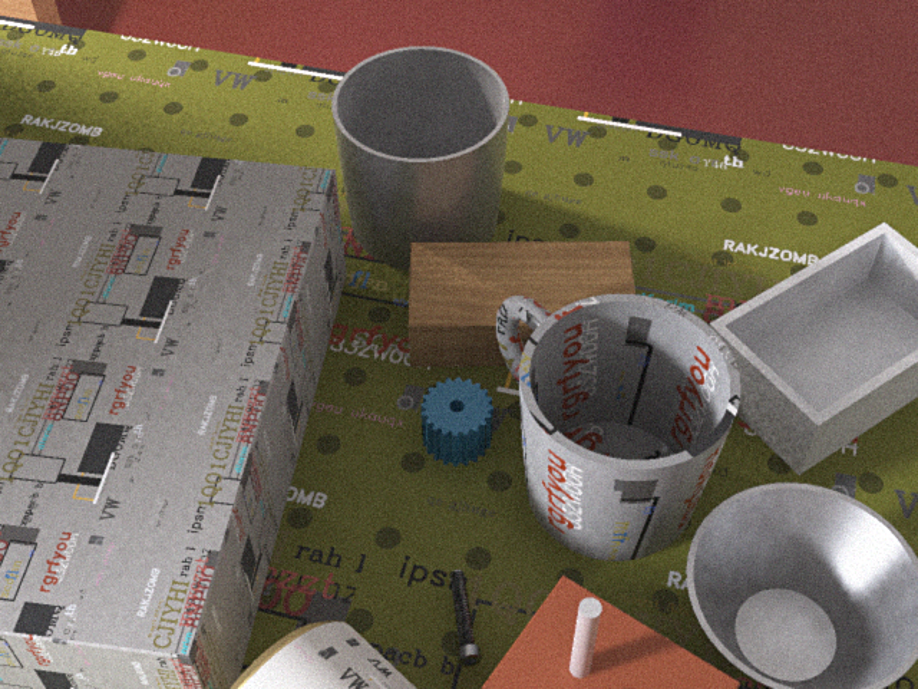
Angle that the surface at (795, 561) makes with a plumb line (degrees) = 30°
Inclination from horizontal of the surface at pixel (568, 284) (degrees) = 0°
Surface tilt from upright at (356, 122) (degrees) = 3°
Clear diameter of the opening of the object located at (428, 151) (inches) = 3 in
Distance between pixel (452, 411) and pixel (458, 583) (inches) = 3 in
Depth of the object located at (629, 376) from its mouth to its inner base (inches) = 3 in
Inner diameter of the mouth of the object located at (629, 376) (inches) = 3 in
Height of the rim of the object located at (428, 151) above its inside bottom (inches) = 3 in
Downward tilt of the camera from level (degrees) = 51°
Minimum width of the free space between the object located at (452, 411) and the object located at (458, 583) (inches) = 2 in
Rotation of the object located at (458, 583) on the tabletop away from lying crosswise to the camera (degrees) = 82°
